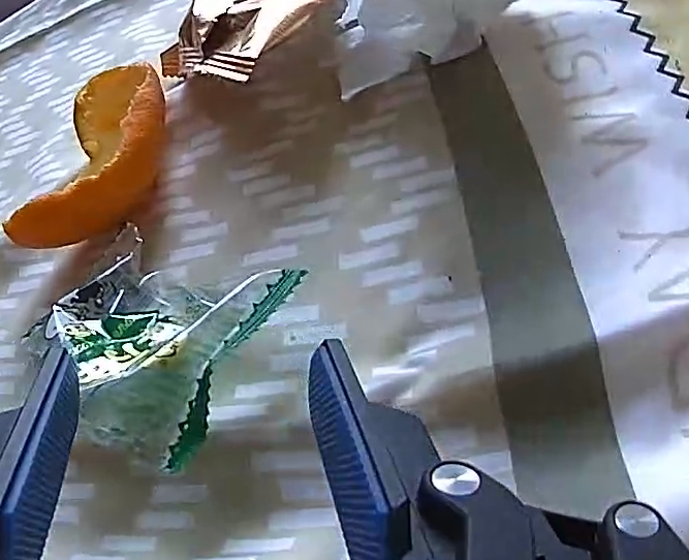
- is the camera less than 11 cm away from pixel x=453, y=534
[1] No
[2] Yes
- [2]
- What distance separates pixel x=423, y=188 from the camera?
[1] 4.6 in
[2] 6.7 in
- [2]
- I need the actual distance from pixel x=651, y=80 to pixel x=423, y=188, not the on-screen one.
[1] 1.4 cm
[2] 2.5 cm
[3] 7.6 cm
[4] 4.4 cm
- [3]
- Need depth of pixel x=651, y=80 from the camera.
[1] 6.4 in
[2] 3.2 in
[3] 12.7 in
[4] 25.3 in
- [1]
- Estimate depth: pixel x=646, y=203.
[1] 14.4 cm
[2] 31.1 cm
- [1]
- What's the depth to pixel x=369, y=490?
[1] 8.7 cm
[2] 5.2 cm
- [1]
